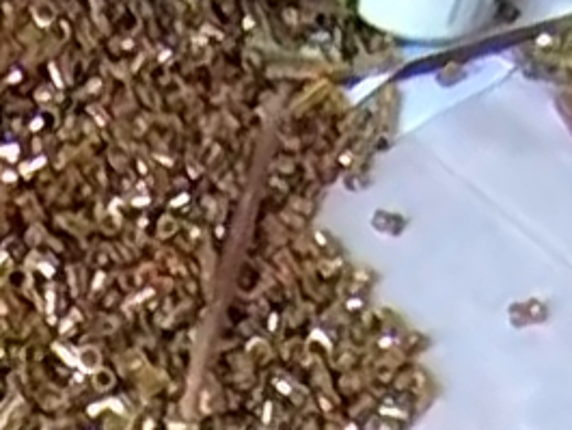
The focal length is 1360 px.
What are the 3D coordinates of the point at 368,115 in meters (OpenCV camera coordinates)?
(0.035, -0.043, 0.594)

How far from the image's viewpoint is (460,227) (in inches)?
21.98

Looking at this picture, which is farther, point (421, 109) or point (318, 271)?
point (421, 109)

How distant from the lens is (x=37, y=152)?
1.576ft

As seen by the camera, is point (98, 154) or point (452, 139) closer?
point (98, 154)

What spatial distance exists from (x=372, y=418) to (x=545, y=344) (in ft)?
0.257

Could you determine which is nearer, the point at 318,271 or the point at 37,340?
the point at 37,340

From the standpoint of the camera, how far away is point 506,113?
607 millimetres

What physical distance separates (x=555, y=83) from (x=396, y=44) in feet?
0.246

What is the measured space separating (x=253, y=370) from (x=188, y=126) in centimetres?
11.6

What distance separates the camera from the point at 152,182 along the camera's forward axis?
503 millimetres

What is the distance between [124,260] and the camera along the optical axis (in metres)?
0.481

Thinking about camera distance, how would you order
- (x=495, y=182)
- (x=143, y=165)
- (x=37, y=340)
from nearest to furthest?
(x=37, y=340), (x=143, y=165), (x=495, y=182)

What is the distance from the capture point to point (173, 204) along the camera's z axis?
0.504 m

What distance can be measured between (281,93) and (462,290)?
0.116 metres

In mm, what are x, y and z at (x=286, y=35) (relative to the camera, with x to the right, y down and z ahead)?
(0, -79, 600)

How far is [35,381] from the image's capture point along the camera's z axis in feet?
1.472

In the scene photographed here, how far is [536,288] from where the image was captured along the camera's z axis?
53.3 centimetres

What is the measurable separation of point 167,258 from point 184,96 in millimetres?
82

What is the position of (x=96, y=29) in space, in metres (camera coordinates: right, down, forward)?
(-0.074, -0.072, 0.528)

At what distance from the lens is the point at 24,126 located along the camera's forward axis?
1.581ft

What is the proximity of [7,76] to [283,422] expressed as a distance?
15.7cm

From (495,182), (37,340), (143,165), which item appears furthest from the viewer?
(495,182)
